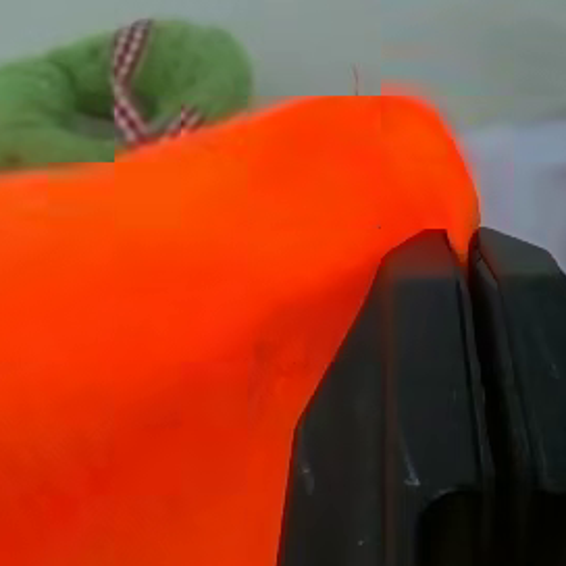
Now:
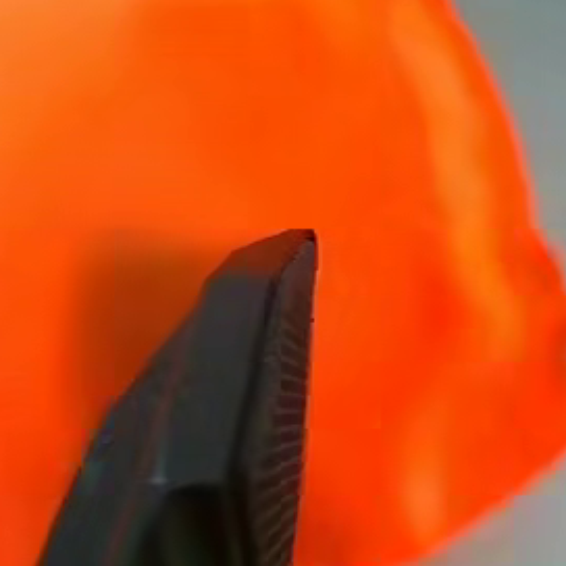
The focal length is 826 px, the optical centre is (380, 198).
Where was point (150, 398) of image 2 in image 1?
on the gripper
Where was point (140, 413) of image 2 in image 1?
on the gripper
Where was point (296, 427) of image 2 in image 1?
on the gripper
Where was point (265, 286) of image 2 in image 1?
on the gripper
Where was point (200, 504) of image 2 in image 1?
on the gripper
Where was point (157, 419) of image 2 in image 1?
on the gripper
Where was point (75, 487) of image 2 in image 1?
on the gripper
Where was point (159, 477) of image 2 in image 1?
on the gripper
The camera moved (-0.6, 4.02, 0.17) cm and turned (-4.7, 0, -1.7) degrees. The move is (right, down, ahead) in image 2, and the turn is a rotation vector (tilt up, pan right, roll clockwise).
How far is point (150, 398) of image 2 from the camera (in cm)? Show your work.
In image 1: it moves with the camera, so can't triangulate
Estimated depth ≈ 6.8 cm
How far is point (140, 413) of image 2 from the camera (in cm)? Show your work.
In image 1: it moves with the camera, so can't triangulate
Estimated depth ≈ 6.7 cm
